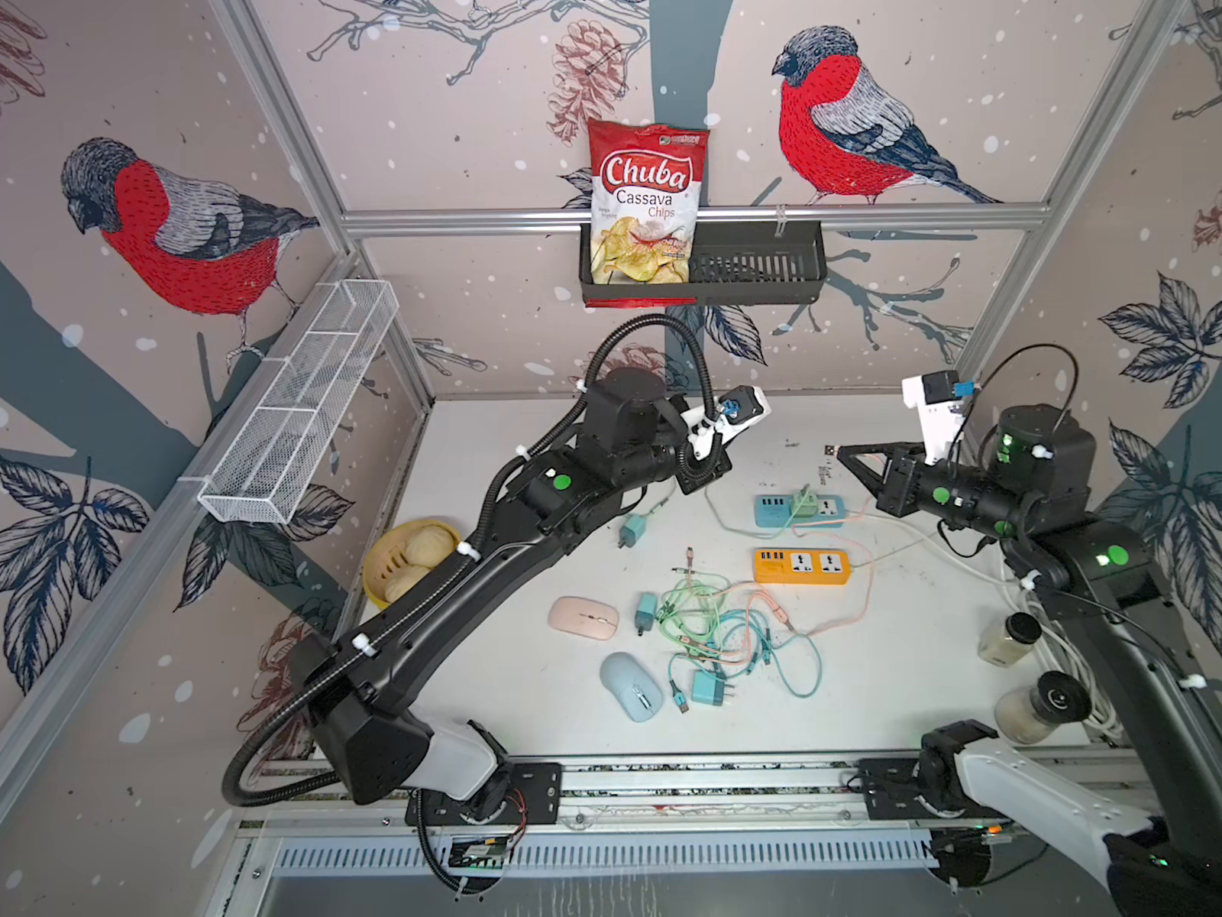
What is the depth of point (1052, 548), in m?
0.445
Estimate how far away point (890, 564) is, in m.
0.974
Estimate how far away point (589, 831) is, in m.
0.721
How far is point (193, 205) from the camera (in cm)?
68.9
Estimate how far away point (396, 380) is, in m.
1.185
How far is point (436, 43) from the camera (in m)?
0.777
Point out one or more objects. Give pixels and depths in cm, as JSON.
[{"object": "teal multi-head charging cable", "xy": [716, 656], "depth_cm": 85.4}, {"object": "flat pink wireless mouse", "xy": [581, 617], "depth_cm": 88.2}, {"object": "orange power strip", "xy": [816, 567], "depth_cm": 93.1}, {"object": "aluminium back crossbar", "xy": [703, 214], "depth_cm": 95.3}, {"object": "aluminium frame corner post", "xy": [259, 63], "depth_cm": 75.6}, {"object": "clear shaker bottle black cap", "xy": [1007, 643], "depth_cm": 81.2}]
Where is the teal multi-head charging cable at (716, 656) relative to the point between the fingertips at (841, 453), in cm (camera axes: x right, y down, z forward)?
-12.2, 31.6, 21.5
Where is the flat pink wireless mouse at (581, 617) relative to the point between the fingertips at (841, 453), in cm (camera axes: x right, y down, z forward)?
-33.4, 26.5, 24.2
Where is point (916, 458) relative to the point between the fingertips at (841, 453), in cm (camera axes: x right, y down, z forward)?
3.8, 0.3, -10.7
